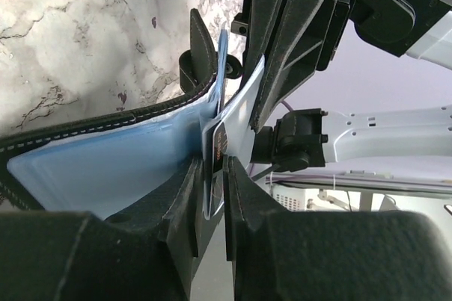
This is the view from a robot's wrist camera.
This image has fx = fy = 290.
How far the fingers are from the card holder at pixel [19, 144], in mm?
82mm.
